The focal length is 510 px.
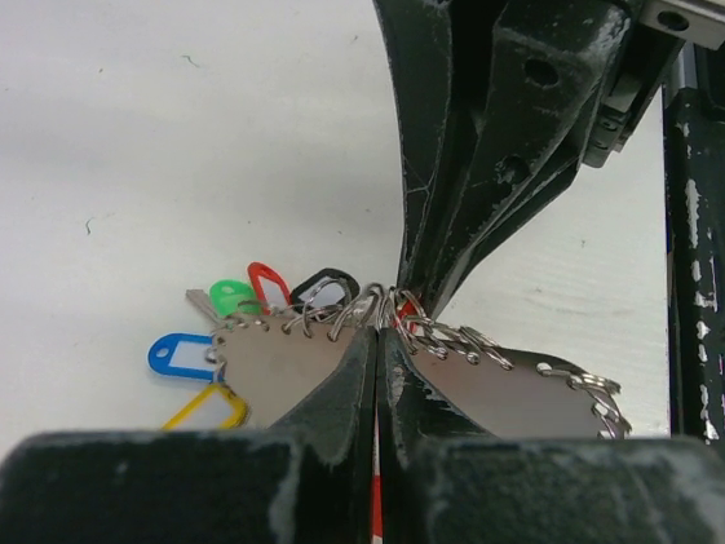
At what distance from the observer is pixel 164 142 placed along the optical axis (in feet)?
1.01

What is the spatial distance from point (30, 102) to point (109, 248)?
134mm

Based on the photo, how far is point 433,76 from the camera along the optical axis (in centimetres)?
12.2

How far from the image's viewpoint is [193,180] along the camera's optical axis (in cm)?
29.3

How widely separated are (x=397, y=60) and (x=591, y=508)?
0.381 feet

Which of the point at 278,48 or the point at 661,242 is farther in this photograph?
the point at 278,48

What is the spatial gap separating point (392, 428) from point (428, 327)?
85 millimetres

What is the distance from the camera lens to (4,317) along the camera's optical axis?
25.6cm

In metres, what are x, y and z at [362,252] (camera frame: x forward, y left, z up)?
(0.267, 0.000, 0.010)

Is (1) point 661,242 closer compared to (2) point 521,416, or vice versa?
(2) point 521,416

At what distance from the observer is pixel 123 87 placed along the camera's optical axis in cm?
33.2

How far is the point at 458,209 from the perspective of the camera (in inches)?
5.69

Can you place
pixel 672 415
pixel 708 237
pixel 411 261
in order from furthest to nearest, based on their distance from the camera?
pixel 708 237
pixel 672 415
pixel 411 261

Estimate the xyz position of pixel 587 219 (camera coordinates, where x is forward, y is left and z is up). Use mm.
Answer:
(273, -124, 29)

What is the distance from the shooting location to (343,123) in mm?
311

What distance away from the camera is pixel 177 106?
322 mm

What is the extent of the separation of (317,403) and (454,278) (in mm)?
90

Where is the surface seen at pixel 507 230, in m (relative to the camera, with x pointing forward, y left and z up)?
(0.185, -0.054, 0.015)

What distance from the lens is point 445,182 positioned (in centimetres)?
14.7

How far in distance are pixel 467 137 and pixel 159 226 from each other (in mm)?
198

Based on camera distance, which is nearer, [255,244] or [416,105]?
[416,105]

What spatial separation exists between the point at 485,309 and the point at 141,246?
0.601 feet

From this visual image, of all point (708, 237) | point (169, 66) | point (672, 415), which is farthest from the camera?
point (169, 66)
